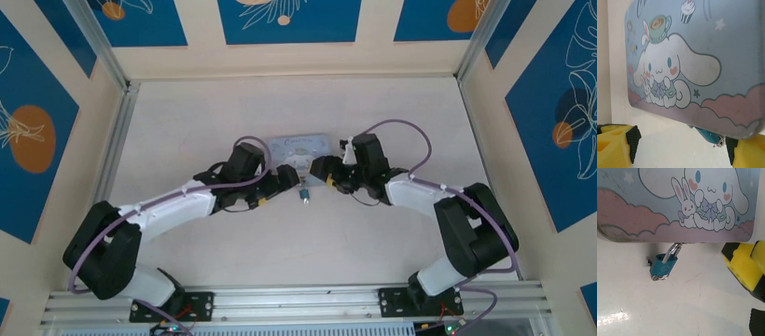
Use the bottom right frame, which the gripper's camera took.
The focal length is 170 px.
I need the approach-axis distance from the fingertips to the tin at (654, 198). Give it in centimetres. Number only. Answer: 3.5
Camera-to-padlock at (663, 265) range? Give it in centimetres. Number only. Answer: 17.8
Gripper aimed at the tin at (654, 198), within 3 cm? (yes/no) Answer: No
